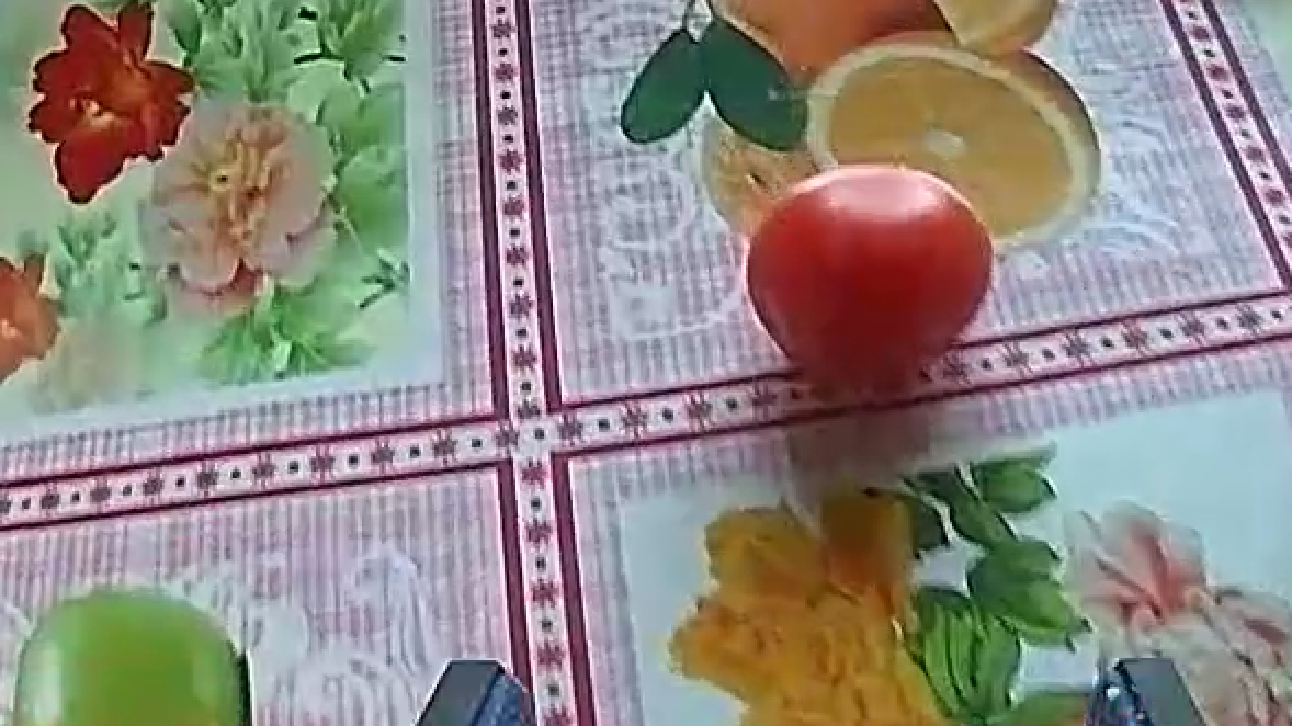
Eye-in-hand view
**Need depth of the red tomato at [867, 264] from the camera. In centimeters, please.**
Estimated at 18.2 cm.

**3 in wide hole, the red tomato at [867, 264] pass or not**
yes

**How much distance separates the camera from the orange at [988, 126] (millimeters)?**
I'd estimate 226 mm.

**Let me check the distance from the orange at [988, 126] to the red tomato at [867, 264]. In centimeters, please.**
I'd say 5.5 cm.

